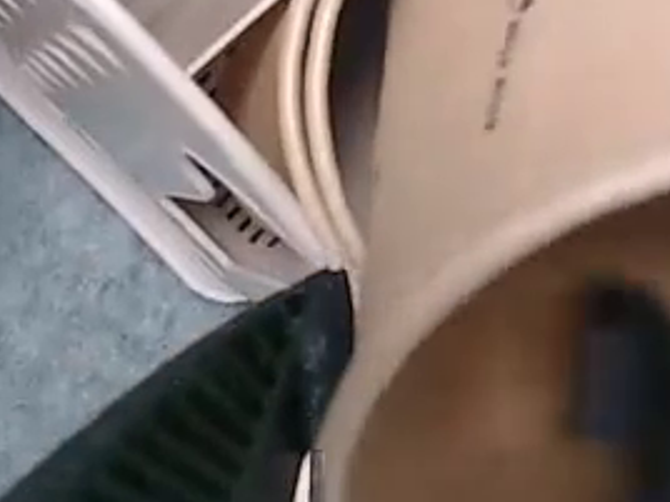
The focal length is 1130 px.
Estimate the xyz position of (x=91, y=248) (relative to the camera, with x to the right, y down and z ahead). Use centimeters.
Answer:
(-6.4, -0.1, 30.5)

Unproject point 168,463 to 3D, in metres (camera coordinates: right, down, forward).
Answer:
(-0.014, 0.018, 0.103)

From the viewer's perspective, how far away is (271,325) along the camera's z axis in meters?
0.124

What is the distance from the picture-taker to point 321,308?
12.8cm

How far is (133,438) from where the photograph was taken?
10.5cm

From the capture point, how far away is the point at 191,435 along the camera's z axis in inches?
4.22

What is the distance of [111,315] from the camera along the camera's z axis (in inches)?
12.11

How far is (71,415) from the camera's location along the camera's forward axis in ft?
1.003

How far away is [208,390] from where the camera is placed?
0.369 ft

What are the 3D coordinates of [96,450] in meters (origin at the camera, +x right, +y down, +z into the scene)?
(-0.021, 0.017, 0.103)

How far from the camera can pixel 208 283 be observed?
31.4cm

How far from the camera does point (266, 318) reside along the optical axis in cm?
12.4
